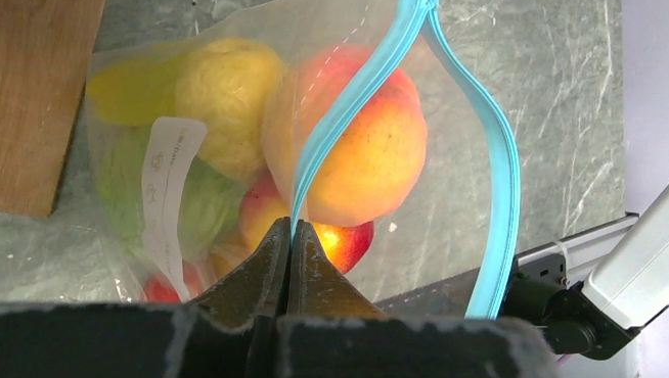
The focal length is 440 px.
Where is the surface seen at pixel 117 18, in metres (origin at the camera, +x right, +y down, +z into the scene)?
(-0.159, -0.125, 0.311)

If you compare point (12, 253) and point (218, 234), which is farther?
point (12, 253)

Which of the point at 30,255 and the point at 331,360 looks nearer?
the point at 331,360

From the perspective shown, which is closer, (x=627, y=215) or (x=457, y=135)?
(x=457, y=135)

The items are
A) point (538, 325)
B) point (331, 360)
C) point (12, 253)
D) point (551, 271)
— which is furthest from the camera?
point (551, 271)

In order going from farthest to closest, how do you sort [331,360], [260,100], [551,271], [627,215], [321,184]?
1. [627,215]
2. [551,271]
3. [260,100]
4. [321,184]
5. [331,360]

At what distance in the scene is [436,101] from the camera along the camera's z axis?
46.8cm

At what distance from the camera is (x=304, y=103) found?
17.8cm

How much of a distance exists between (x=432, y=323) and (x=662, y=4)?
754mm

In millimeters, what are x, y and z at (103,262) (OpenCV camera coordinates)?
(-172, 55, 322)

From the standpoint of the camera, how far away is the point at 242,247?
203 millimetres

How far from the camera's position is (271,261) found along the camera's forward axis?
10.3 centimetres

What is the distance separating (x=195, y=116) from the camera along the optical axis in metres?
0.217

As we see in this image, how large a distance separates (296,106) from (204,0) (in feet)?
0.709

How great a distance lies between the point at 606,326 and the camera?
1.374ft

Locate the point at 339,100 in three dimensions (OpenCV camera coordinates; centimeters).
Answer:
(0.2, -3.3, 16.2)

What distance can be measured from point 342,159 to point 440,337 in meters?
0.138

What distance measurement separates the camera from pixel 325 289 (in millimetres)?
87

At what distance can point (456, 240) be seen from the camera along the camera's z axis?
0.501m

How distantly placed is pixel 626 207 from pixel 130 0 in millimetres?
722

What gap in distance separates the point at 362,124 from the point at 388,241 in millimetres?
299

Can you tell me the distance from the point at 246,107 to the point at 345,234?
74mm

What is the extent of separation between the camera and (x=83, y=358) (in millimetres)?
31
